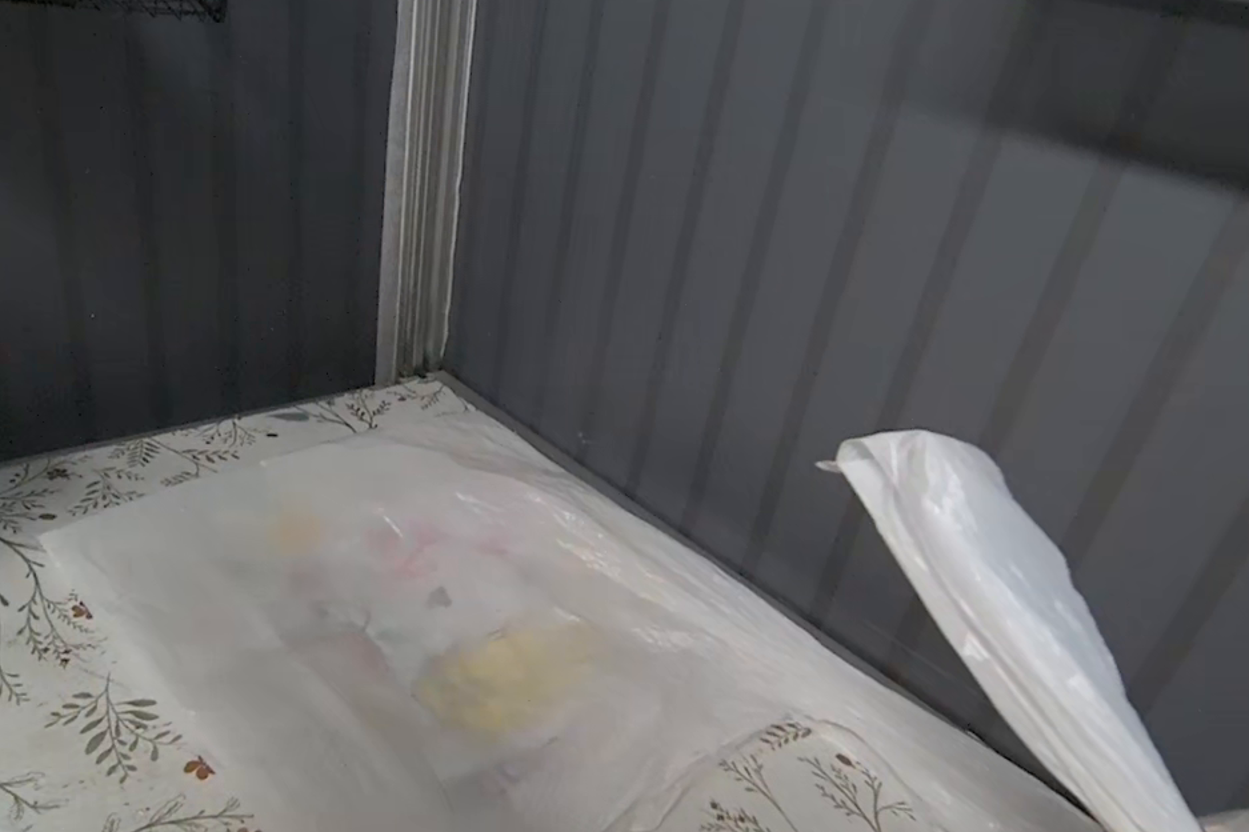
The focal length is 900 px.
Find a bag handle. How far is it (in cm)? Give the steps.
Position in the image: (979, 559)
Edge pixels: (995, 704), (1100, 636)
Span in pixels = √((1100 − 995)² + (704 − 636)²) = 125 px
Physical span ≈ 3.3 cm
Depth = focal length × physical span / span in pixels = 900 × 3.3 / 125 = 23.8 cm
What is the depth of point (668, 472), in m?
0.650
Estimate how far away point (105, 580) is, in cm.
48.0
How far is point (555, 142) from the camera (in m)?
0.664
